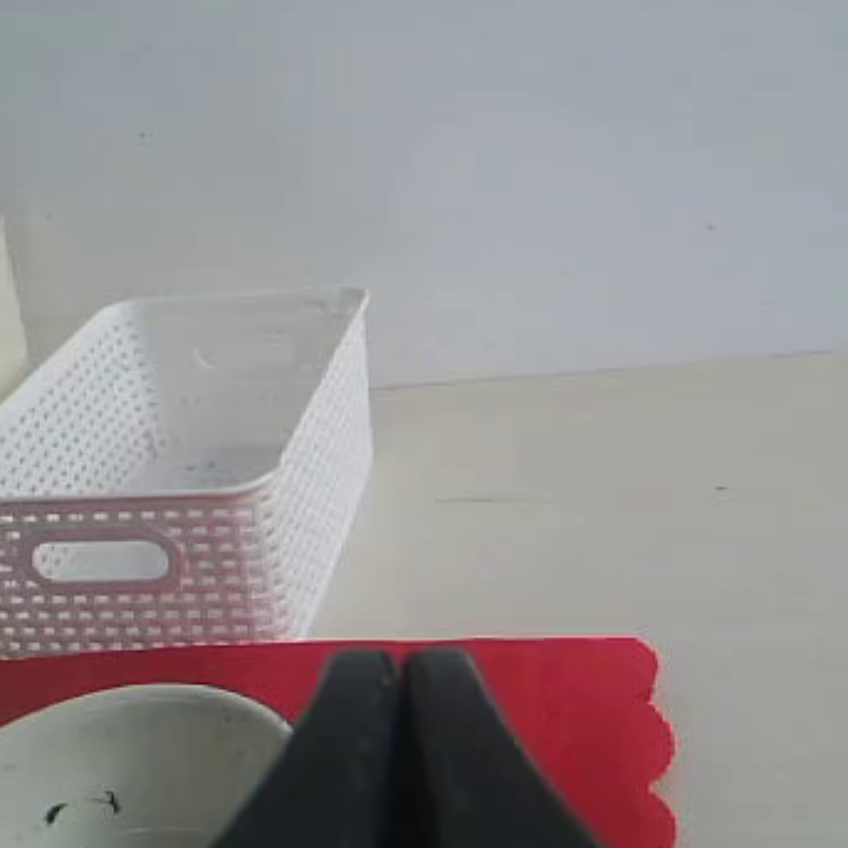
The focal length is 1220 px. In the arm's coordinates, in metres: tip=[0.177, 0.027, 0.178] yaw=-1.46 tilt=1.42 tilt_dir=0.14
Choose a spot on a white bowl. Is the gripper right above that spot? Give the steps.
White bowl: at (45, 836)
Where the gripper would land: below the picture
Gap right in the picture ≈ -0.142 m
Gap up in the picture ≈ 0.187 m
Picture right, in the arm's axes = (cos(yaw), sin(yaw)) = (cos(-1.46), sin(-1.46)) = (0.111, -0.994)
Picture up, in the arm's axes = (-sin(yaw), cos(yaw)) = (0.994, 0.111)
Move = gap right · picture right + gap up · picture up = -0.142 · (0.111, -0.994) + 0.187 · (0.994, 0.111) = (0.170, 0.162) m
Goal = tip + move = (0.177, 0.027) + (0.170, 0.162) = (0.347, 0.189) m
Distance to move = √(0.170² + 0.162²) = 0.235 m
Lined up (within 0.02 m)? 0.235 ≥ 0.02, so no
